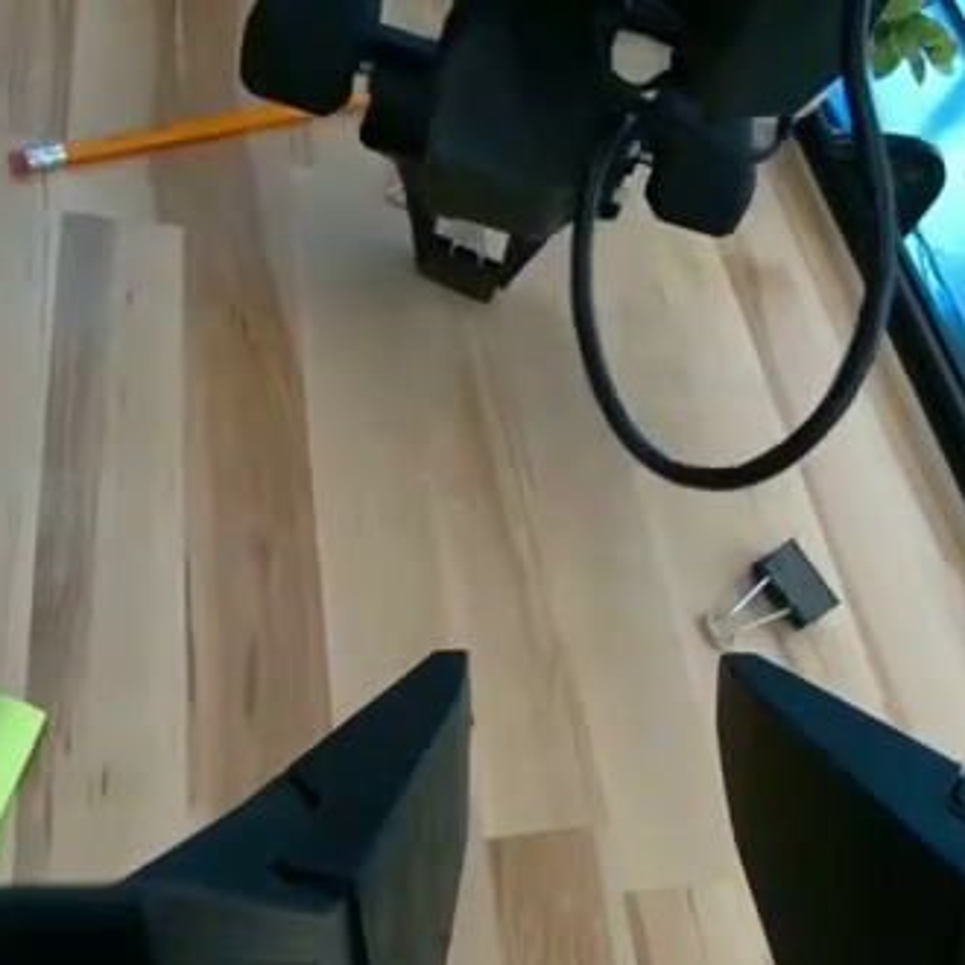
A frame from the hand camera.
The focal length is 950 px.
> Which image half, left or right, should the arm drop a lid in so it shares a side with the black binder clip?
Right
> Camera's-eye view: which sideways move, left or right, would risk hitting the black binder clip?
Right
